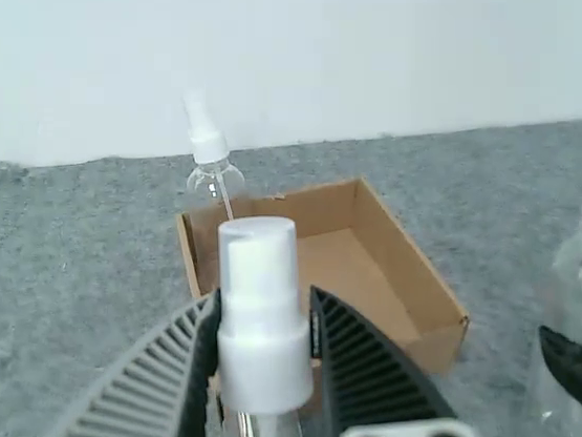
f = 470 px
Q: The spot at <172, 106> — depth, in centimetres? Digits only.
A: 53.6
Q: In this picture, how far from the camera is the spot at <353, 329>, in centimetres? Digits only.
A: 10.7
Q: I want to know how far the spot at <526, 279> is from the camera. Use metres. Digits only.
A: 0.414
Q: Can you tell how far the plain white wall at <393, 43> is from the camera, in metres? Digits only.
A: 0.527
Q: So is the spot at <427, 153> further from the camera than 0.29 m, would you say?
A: yes
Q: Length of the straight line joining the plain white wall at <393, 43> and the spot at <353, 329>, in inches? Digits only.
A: 19.0
